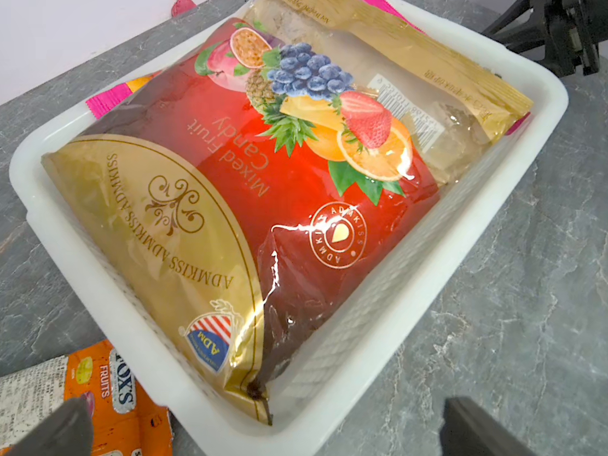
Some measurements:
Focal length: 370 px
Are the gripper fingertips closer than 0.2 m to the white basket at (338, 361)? yes
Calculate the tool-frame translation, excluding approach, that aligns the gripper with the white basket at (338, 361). right: 0.040 m, down: 0.064 m
